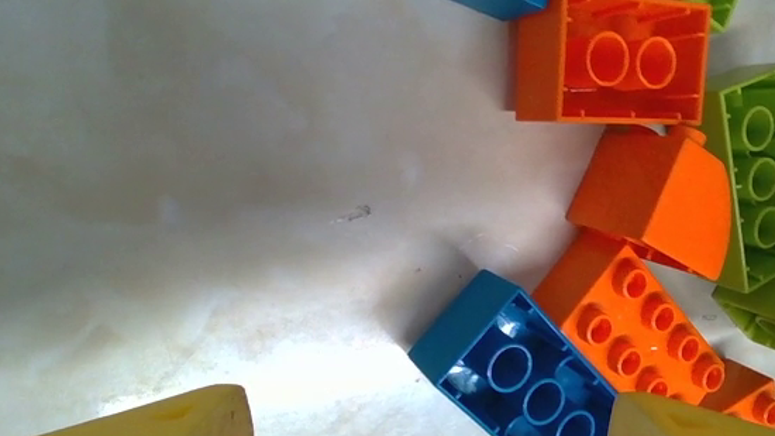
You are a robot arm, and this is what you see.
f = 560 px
Which way in the image should the blue brick at column 495, row 356 be dragged so it ends up nearer the orange brick at column 654, row 191, left or right?
[1] right
[2] left
1
Starting at the blue brick at column 495, row 356 in the picture, which direction, right or left, leads horizontally to the orange brick at column 654, row 191?
[1] right
[2] left
1
